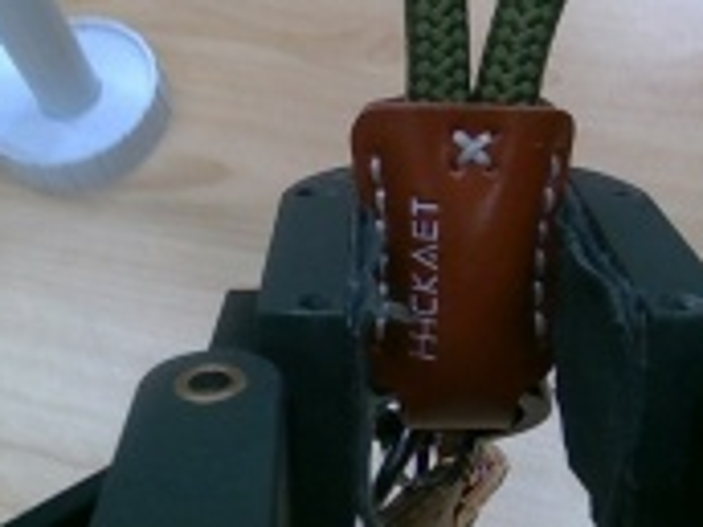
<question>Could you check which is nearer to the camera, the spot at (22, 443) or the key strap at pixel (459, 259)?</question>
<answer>The key strap at pixel (459, 259)</answer>
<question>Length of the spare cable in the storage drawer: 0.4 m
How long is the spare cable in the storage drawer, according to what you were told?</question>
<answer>The spare cable in the storage drawer is 0.4 m long.</answer>
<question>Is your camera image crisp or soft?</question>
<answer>The image is rather soft and blurry, with fine details smudged.</answer>
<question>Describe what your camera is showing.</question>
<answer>Your dark gripper jaws are around a brown leather tag with light stitching and a looped cord, above a pale wood-grain surface with a whitish round-based object at the upper left.</answer>
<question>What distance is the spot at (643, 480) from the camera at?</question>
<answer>About 0.075 metres</answer>
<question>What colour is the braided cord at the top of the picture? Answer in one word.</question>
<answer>Green</answer>
